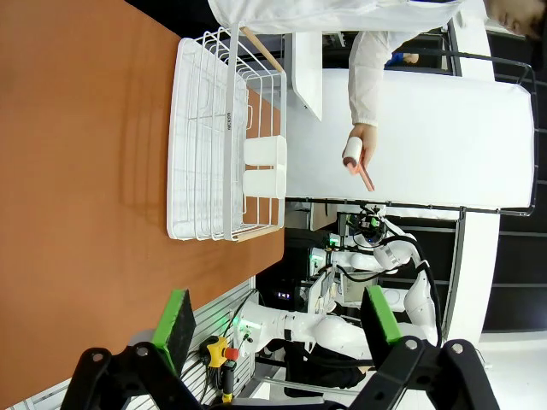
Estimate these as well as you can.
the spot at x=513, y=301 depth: 3084 millimeters.
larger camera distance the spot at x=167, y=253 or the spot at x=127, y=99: The spot at x=167, y=253.
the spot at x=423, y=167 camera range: 1552 millimeters.
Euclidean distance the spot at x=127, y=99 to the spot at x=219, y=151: 317 millimeters.
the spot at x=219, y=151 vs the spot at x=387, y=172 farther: The spot at x=387, y=172.
